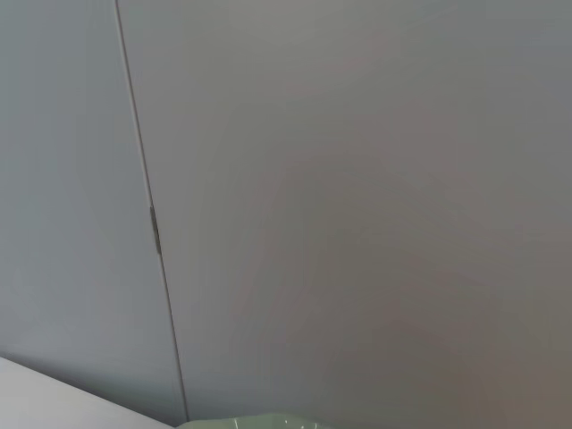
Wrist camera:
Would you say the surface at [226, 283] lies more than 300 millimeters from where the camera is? Yes.
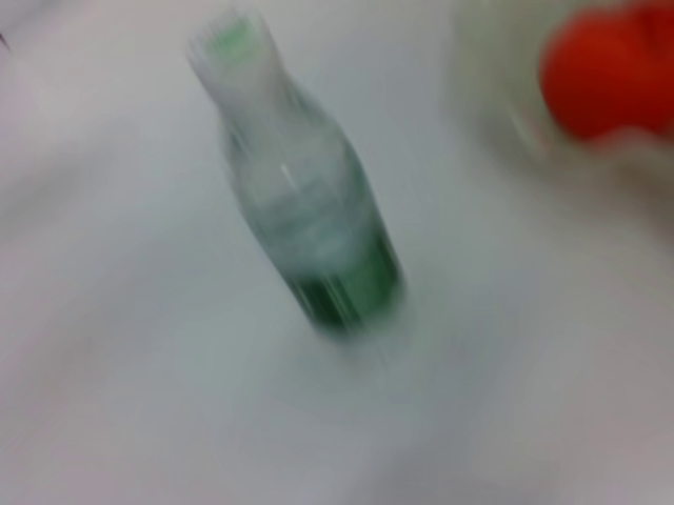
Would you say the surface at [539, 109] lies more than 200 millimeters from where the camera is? Yes.
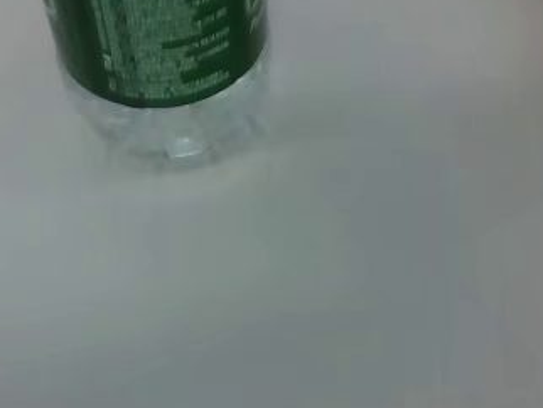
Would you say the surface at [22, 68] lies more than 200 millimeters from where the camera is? Yes.
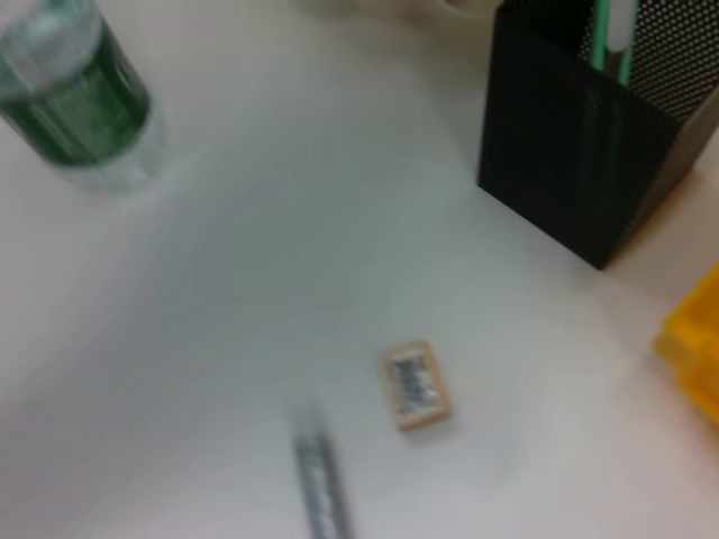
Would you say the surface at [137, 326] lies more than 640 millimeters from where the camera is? No.
